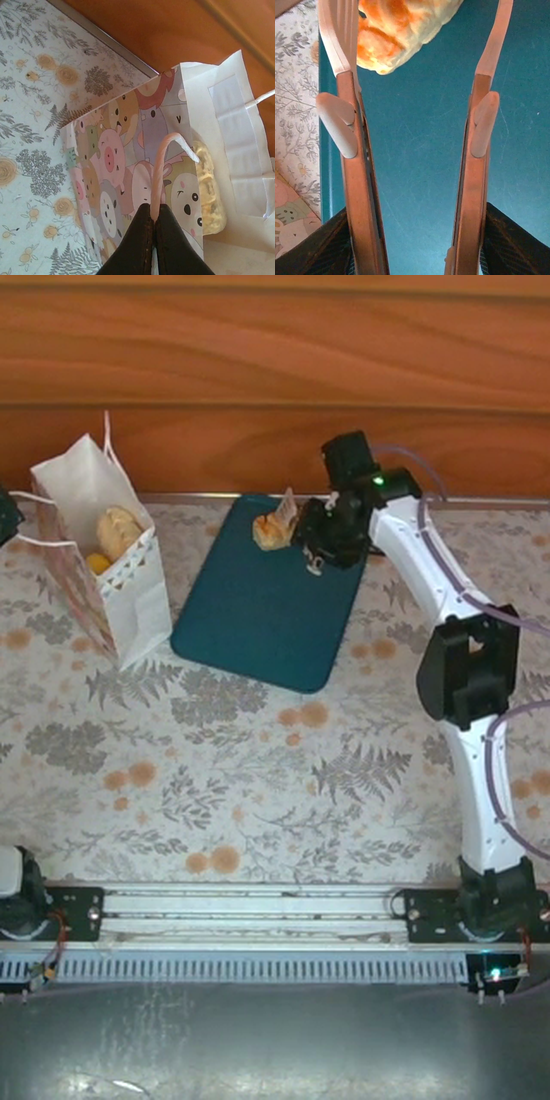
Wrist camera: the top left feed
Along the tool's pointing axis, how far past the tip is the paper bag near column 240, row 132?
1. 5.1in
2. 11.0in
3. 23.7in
1. 5.1in
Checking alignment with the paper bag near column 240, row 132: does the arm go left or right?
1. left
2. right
2. right
